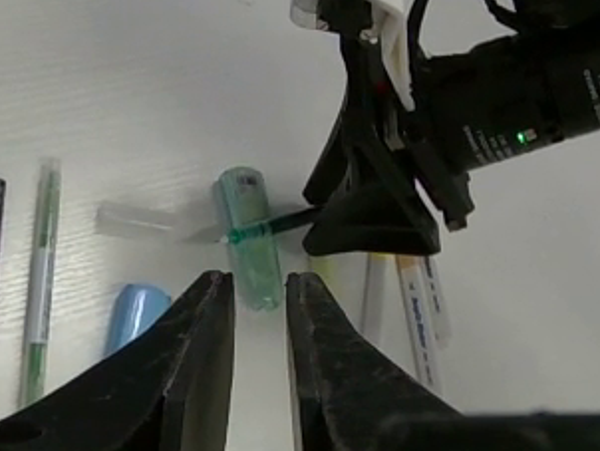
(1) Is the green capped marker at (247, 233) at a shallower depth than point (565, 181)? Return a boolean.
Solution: True
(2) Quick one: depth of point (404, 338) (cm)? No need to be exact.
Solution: The depth is 48 centimeters.
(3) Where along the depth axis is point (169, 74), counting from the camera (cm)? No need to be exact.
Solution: Close to 47 centimeters.
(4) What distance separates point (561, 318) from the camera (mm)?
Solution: Looks like 551 millimeters.
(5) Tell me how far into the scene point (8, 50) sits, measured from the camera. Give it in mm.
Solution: About 422 millimeters from the camera.
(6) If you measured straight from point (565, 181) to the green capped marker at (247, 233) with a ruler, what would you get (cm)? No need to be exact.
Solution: Close to 30 centimeters.
